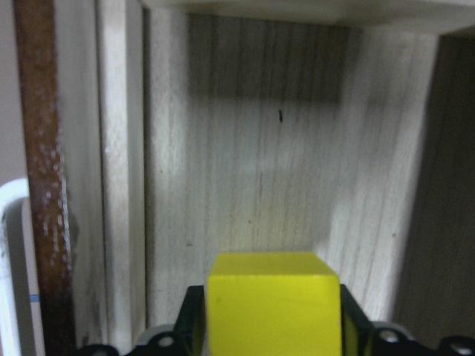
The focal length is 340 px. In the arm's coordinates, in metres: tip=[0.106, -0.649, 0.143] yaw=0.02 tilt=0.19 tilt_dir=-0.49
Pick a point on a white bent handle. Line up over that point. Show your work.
White bent handle: pixel (15, 309)
Spot straight below the gripper: (266, 302)
Error right in the image ≈ -0.105 m
Error up in the image ≈ 0.011 m (measured parallel to the ground, though from here the point appears below the landing spot)
Image right, in the arm's axes = (cos(yaw), sin(yaw)) = (cos(0.02), sin(0.02)) = (1.000, 0.020)
Image up, in the arm's axes = (-sin(yaw), cos(yaw)) = (-0.020, 1.000)
Move = error right × image right + error up × image up = -0.105 × (1.000, 0.020) + 0.011 × (-0.020, 1.000) = (-0.105, 0.009) m
Goal = tip + move = (0.106, -0.649) + (-0.105, 0.009) = (0.001, -0.640) m
Distance to move = √((-0.105)² + 0.009²) = 0.105 m
Lined up to begin with (within 0.02 m)? 0.105 ≥ 0.02, so no
